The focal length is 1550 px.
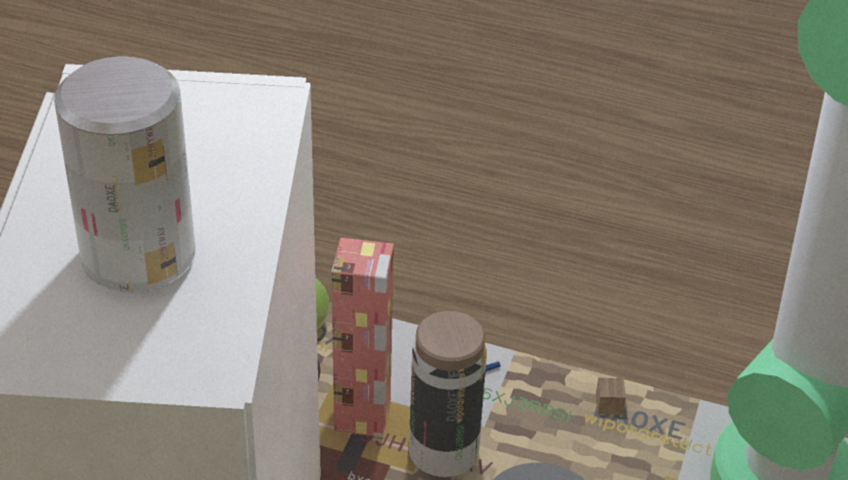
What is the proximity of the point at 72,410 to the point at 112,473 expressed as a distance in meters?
0.054

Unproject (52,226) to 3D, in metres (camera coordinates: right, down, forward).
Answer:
(-0.220, -0.008, 0.918)

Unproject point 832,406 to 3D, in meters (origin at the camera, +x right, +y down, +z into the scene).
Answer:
(0.308, 0.125, 1.167)

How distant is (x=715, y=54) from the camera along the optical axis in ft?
9.216

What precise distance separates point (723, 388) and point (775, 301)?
207 millimetres

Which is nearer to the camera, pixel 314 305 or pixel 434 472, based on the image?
pixel 314 305

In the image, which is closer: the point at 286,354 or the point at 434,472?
the point at 286,354

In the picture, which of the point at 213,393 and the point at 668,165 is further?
the point at 668,165

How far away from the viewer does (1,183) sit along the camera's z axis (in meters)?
2.490

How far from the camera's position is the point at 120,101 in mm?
810

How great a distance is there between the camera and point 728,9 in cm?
291.7

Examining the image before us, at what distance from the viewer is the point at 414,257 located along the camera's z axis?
2.390 metres

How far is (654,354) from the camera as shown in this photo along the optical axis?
2.253m

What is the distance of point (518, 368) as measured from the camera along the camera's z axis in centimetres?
140.2

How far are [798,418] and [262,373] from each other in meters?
0.496

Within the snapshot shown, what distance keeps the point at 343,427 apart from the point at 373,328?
0.423 feet

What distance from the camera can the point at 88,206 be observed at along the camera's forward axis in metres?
0.836
